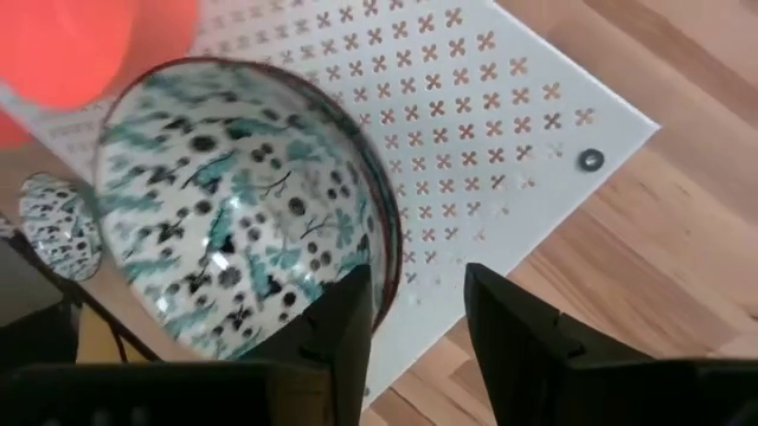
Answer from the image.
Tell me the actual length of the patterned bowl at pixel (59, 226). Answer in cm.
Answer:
12.4
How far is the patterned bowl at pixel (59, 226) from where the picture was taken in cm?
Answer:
44.5
